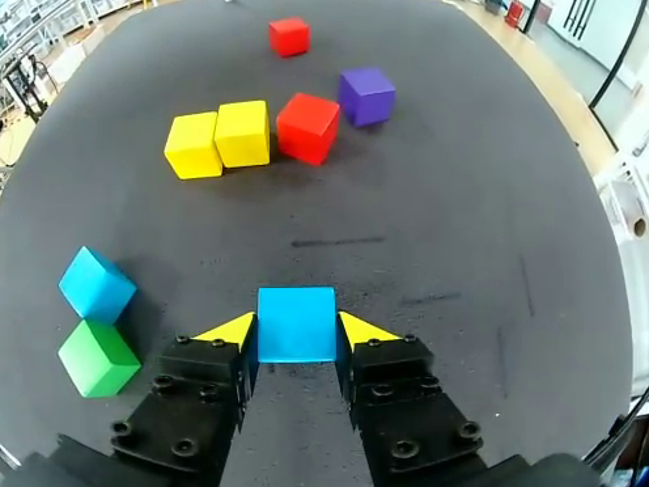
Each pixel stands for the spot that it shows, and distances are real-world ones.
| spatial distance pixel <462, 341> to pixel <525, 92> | 13 in |
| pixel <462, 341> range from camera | 5 in |
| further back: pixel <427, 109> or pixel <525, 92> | Pixel <525, 92> |
